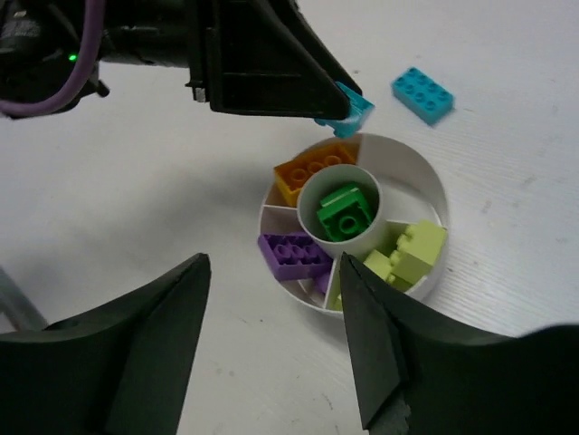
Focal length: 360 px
<question>Which way in the image would the purple brick at (292,256) need to slide to cover the green brick at (421,244), left or right? Return JSON.</question>
<answer>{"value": "right"}</answer>
<question>Facing the camera, which way do I nudge the green brick at (421,244) so it gets nearer the purple brick at (292,256), my right or left? Return JSON.</question>
<answer>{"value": "right"}</answer>
